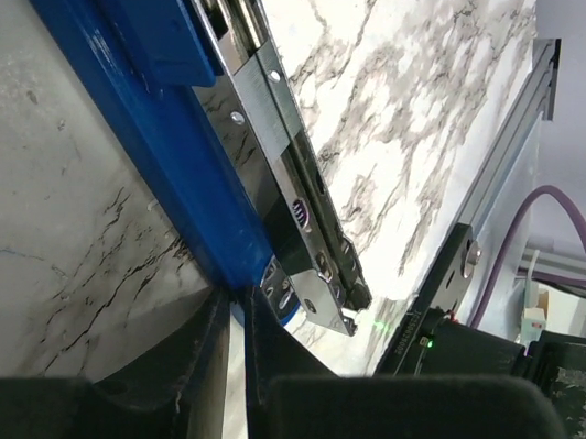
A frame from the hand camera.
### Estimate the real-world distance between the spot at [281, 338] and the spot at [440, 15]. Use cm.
It's about 20 centimeters.

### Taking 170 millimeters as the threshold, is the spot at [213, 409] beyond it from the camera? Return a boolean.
False

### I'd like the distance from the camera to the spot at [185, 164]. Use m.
About 0.11 meters from the camera.

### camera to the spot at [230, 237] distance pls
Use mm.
Roughly 134 millimeters.

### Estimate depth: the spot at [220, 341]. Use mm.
The spot at [220, 341] sits about 122 millimeters away.

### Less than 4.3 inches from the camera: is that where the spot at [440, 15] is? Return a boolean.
False

